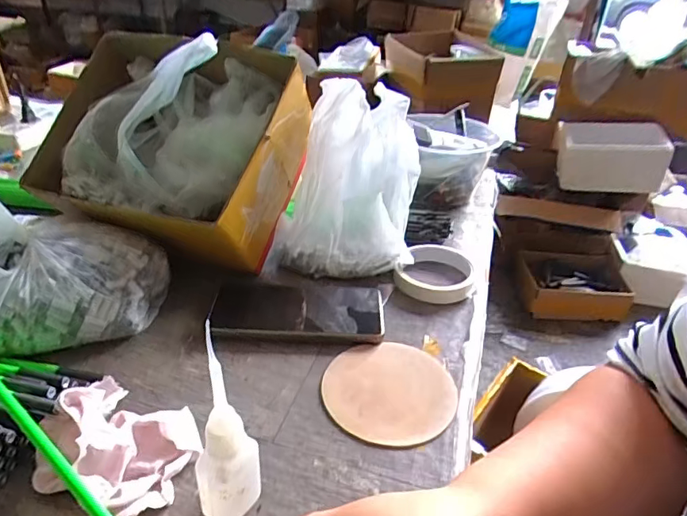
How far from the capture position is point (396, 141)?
0.563m

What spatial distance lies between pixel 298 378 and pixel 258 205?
0.175 m

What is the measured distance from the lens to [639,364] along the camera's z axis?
12.42 inches

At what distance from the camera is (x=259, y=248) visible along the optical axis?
1.698 feet

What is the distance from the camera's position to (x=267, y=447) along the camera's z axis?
1.151ft

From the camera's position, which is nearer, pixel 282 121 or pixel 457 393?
pixel 457 393

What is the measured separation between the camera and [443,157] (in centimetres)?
63.0

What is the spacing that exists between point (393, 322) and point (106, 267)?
0.866ft

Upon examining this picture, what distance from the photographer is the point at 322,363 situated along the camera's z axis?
1.398 ft

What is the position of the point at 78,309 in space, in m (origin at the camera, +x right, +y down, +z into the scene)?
(-0.217, 0.042, 0.403)

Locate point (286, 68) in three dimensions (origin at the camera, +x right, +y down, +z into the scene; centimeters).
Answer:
(-5.7, -19.1, 49.5)

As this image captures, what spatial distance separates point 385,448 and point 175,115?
0.397 m

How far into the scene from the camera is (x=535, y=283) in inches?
63.03

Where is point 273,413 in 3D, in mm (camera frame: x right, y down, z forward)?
(-54, 120, 377)

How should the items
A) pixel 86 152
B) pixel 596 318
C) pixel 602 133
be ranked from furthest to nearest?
1. pixel 596 318
2. pixel 602 133
3. pixel 86 152

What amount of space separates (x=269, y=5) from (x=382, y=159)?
5.769 ft

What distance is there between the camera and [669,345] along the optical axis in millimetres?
289

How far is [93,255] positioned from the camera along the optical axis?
1.409 feet

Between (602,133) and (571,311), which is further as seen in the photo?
(571,311)

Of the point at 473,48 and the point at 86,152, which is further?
the point at 473,48

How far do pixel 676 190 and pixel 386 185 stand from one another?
176.9 cm

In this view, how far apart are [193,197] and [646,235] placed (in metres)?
1.654

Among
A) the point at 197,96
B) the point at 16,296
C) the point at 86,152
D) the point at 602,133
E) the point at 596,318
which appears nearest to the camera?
the point at 16,296
